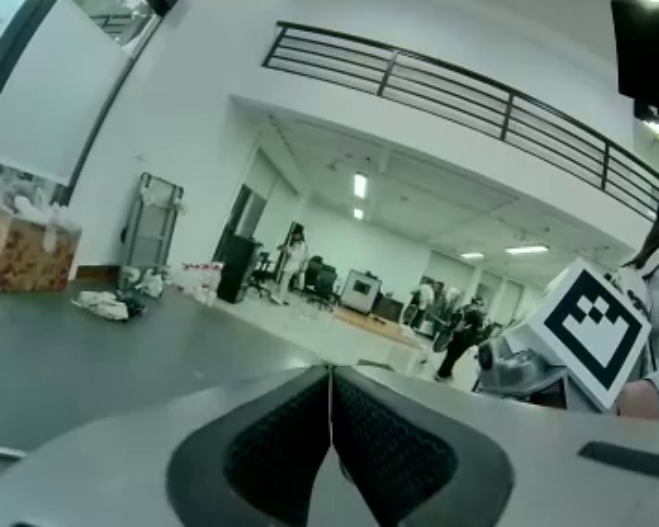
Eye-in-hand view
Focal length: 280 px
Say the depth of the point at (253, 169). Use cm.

I'd say 487 cm.

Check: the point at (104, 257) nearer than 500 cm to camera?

yep

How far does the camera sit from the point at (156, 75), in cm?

190 cm or so.

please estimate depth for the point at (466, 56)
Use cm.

The point at (466, 56) sits about 282 cm away.

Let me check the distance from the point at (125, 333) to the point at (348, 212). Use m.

Around 5.16 m.

